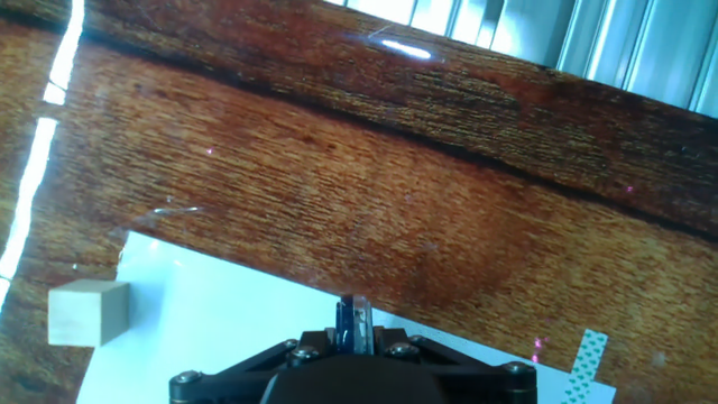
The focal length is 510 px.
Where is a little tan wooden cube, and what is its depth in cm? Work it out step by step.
Pixel: (88, 315)
Opposite edges: (88, 279), (88, 346)
Size in pixels = 346 − 279 = 67 px
Real size ≈ 3.7 cm
Distance = focal length × real size ÷ size in pixels = 510 × 3.7 ÷ 67 = 28.2 cm
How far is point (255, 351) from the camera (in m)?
0.30
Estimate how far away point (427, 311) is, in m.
0.29
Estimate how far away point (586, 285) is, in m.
0.29
